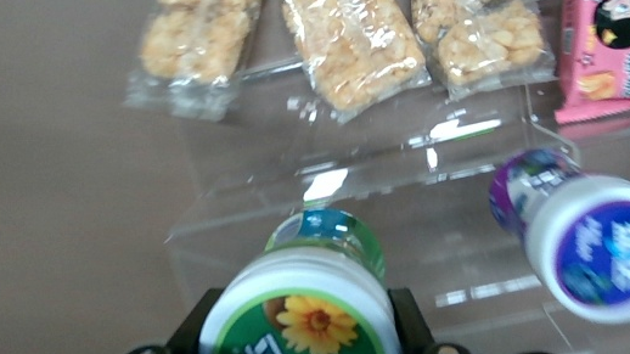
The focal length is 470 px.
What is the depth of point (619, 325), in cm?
36.4
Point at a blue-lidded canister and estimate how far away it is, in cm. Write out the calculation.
Position in the image: (607, 245)
Endpoints: (560, 304), (609, 176)
Apparent size = √((609 − 560)² + (304 − 176)²) = 137 px
Actual size ≈ 5.3 cm
Distance = focal length × actual size ÷ apparent size = 470 × 5.3 ÷ 137 = 18.2 cm
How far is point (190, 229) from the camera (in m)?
0.361
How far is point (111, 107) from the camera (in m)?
0.347
